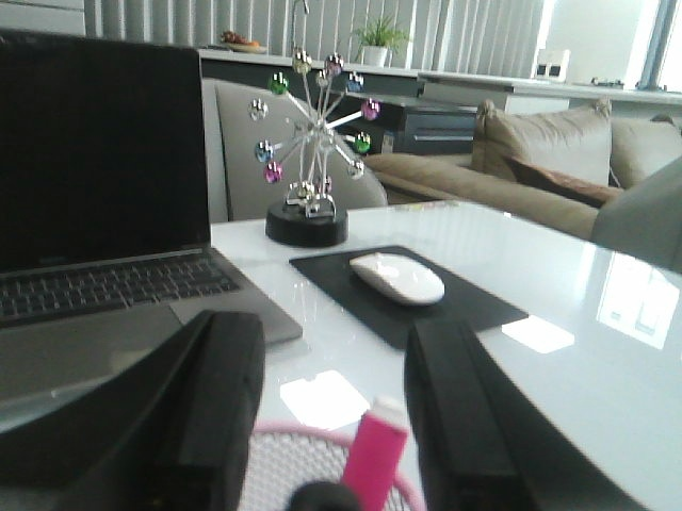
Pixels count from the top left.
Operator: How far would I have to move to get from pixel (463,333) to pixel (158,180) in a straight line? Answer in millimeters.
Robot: ~487 mm
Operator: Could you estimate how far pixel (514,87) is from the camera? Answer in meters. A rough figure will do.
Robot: About 2.11 m.
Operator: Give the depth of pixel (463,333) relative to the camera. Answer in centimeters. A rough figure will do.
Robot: Pixel (463,333) sits about 10 cm away.
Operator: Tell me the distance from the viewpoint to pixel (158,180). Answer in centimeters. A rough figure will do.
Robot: Roughly 54 cm.
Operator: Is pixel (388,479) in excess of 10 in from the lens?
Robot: No.
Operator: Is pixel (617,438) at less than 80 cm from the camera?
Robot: Yes.
